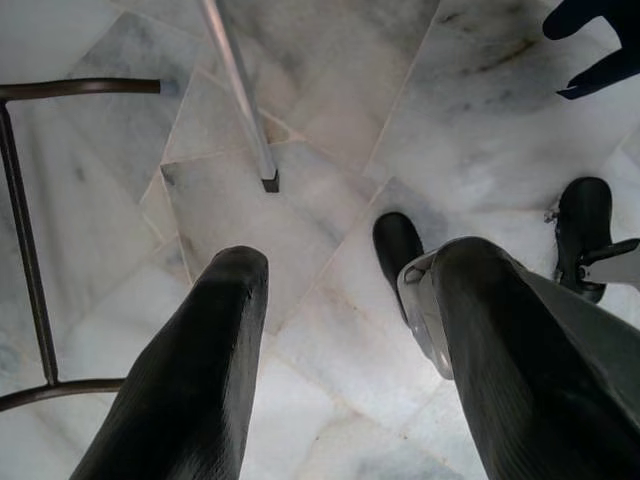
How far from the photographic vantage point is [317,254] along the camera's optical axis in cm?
64.3

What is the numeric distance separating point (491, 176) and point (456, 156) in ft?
0.20

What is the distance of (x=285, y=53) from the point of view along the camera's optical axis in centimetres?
61.5

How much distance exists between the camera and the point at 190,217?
660mm

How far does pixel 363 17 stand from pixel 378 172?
0.755ft

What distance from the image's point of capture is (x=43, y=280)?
0.70 m

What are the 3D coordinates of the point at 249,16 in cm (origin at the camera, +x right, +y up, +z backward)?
(-11.5, 34.2, -61.6)

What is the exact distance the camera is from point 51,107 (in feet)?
2.17

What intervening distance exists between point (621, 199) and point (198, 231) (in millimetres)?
647

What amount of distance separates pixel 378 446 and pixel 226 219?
450 mm

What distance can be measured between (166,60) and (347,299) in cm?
47.5

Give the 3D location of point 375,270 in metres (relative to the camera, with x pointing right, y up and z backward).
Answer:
(0.080, -0.049, -0.635)

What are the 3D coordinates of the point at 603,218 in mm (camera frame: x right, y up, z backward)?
(401, 30, -578)

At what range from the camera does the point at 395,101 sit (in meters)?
0.61

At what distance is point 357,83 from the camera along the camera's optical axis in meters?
0.61

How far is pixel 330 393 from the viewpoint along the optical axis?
665mm

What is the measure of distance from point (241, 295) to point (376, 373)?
0.62m

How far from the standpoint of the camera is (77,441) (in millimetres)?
732
